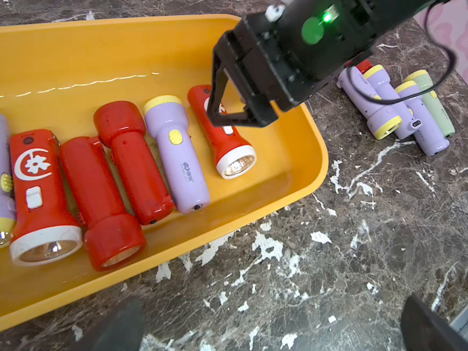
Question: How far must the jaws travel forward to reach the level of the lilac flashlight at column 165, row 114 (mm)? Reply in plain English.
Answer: Measured along the approach axis, the fingertips are short of the lilac flashlight at column 165, row 114 by 219 millimetres.

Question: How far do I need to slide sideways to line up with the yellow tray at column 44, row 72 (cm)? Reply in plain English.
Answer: The horizontal offset in the image from the tool tip to the yellow tray at column 44, row 72 is 24.7 centimetres left.

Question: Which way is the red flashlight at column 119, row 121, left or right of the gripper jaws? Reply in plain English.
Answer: The red flashlight at column 119, row 121 is positioned to the gripper's left.

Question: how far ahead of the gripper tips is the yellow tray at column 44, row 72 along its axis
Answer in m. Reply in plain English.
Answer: The gripper's remaining advance to be level with the yellow tray at column 44, row 72 is 0.240 metres.

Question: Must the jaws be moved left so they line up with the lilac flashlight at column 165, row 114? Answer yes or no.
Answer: yes

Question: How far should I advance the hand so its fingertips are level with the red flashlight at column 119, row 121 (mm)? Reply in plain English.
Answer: The forward offset of the red flashlight at column 119, row 121 from the gripper's fingertips along the gripper's pointing direction is 197 millimetres.

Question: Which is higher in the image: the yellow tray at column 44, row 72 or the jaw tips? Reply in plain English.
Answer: The yellow tray at column 44, row 72 is higher in the image.

